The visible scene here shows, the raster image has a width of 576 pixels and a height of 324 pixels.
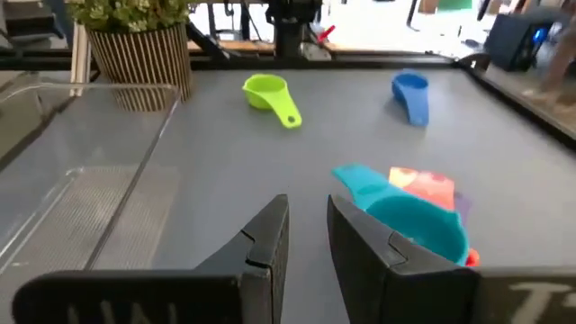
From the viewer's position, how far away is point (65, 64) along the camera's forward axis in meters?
0.56

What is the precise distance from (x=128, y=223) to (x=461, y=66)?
0.67 metres

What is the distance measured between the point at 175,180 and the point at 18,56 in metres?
0.51

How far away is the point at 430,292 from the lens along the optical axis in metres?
0.05

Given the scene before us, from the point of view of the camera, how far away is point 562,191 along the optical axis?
0.33 meters

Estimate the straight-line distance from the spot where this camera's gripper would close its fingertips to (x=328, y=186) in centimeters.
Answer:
22.0

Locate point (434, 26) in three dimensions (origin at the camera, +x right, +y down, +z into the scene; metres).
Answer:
(1.818, -1.661, 3.584)

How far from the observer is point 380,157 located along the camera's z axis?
369 mm

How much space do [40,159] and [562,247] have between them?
1.840 ft

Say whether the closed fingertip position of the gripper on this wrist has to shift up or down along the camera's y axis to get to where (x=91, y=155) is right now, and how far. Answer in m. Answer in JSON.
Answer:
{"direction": "up", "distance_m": 0.027}

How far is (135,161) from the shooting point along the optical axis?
1.154ft

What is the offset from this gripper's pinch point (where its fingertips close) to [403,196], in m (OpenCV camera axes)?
(0.077, 0.007, 0.109)

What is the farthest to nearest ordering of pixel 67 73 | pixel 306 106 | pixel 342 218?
pixel 67 73, pixel 306 106, pixel 342 218

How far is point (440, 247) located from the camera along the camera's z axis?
0.21m

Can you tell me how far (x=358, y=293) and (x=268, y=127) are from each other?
1.167 feet

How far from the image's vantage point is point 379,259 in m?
0.06

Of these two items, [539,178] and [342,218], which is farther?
[539,178]

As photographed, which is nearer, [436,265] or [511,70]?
[436,265]

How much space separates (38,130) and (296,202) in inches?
14.59

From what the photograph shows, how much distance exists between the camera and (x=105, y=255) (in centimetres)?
25.1

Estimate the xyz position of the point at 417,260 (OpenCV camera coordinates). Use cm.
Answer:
(2.8, 2.1, 6.2)

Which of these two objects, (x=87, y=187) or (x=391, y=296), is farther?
(x=87, y=187)

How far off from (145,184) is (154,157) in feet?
0.16

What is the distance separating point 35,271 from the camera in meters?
0.24

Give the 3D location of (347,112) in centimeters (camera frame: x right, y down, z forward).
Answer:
(9.7, -7.8, 46.0)

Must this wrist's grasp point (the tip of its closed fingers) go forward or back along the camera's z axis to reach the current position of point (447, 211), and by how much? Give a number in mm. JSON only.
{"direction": "forward", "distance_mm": 99}

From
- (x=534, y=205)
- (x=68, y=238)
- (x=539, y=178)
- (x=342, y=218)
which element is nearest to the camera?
(x=342, y=218)
